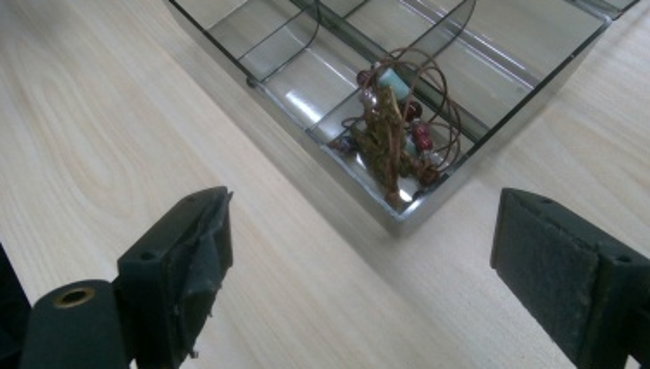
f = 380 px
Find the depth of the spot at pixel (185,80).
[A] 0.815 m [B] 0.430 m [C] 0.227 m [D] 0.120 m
C

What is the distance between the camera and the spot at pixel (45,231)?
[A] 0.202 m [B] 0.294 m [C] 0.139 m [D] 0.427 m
A

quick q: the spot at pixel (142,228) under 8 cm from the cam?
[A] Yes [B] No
B

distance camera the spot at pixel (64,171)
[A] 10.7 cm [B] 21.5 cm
B

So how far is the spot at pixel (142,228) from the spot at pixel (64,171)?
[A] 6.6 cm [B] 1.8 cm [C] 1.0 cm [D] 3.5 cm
A

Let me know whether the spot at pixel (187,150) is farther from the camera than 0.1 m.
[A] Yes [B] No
A

